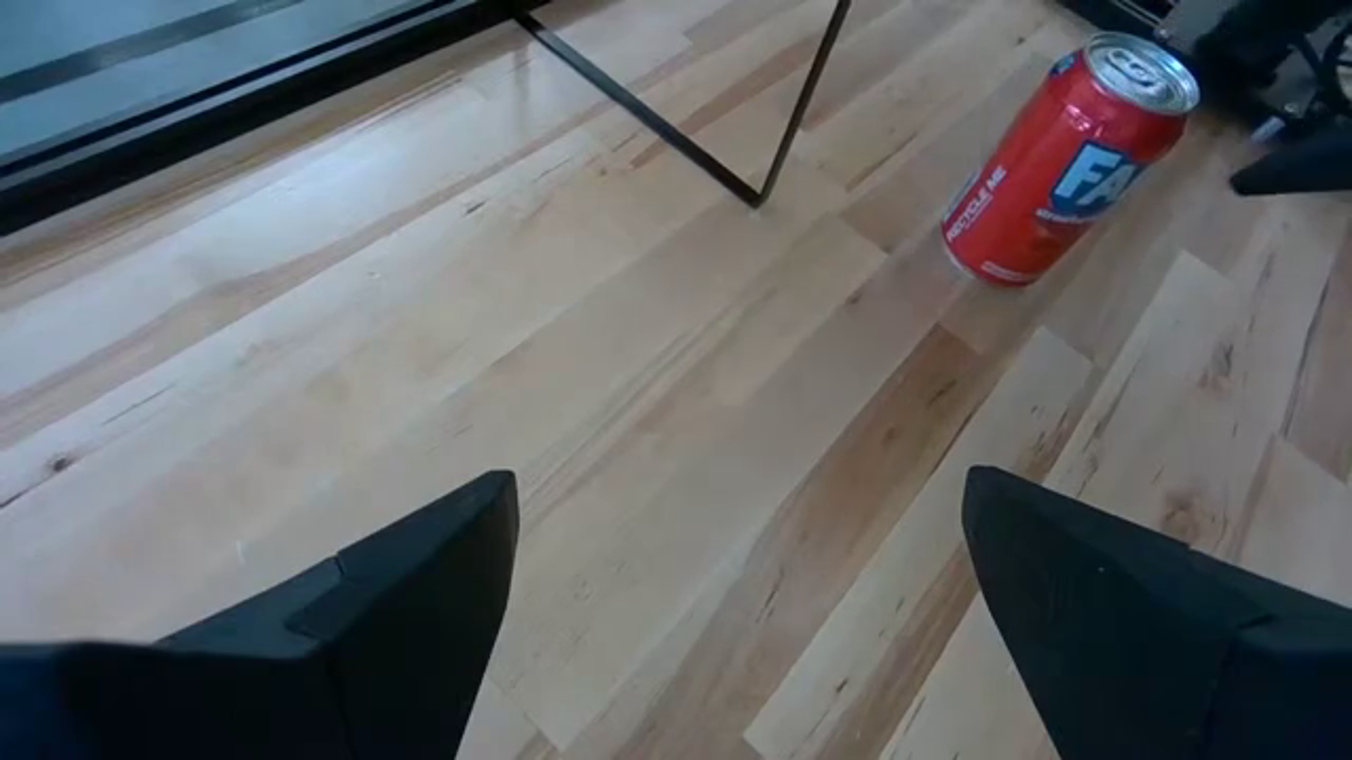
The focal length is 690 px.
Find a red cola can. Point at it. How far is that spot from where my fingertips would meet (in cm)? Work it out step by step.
Where the fingertips would meet: pixel (743, 506), depth ~ 11.0 cm
Red cola can: pixel (1095, 127), depth ~ 30.3 cm
Forward = object depth - fingertip depth = 30.3 - 11.0 = 19.3 cm
Right of the fingertips ~ 17.5 cm
Down from the fingertips ~ -13.5 cm
Distance = sqrt(forward**2 + right**2 + down**2) = sqrt(19.3**2 + 17.5**2 + (-13.5)**2) = 29.3 cm
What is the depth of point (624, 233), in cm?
35.8
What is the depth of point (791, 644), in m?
0.270
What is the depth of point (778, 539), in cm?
29.1
